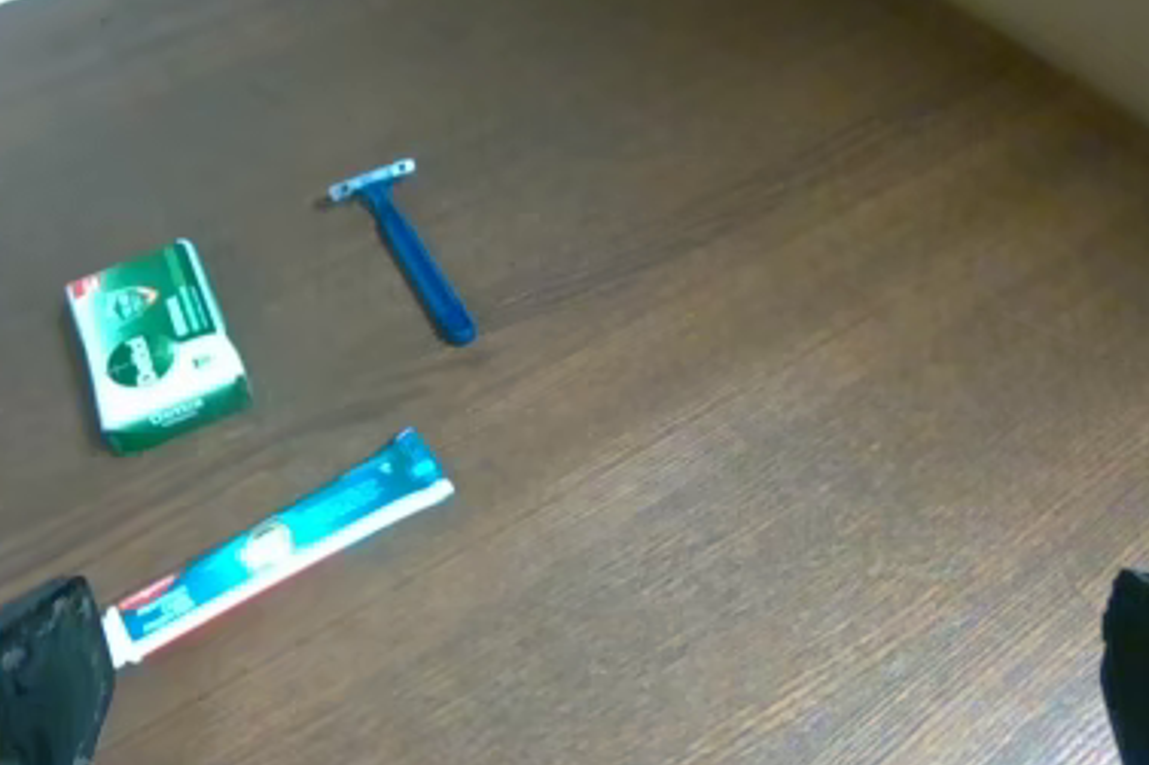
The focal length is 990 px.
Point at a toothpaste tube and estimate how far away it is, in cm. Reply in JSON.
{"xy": [394, 486], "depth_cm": 38.4}
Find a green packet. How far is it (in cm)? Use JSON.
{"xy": [166, 367], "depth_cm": 40.2}
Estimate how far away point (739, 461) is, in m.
0.400
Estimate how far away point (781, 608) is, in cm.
35.8
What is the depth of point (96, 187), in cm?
51.4
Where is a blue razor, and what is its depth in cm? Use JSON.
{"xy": [367, 184], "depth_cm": 49.9}
